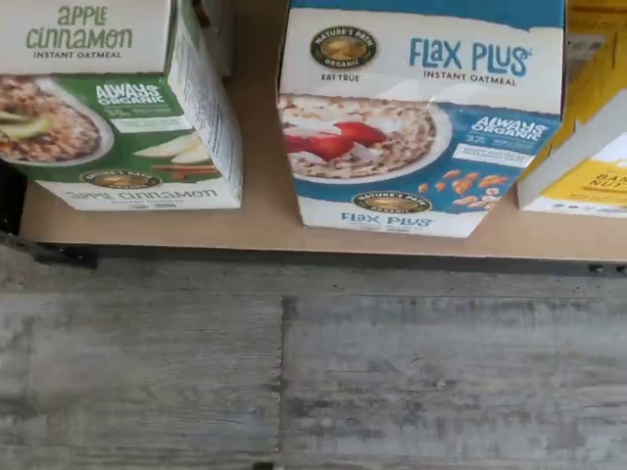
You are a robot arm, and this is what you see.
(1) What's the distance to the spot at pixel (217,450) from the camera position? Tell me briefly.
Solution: I'd say 50.0cm.
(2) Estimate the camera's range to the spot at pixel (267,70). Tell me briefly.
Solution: Around 48.2cm.
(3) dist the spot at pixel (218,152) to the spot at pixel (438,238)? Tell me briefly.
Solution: 18.0cm
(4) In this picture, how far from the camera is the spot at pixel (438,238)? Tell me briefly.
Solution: About 44.6cm.
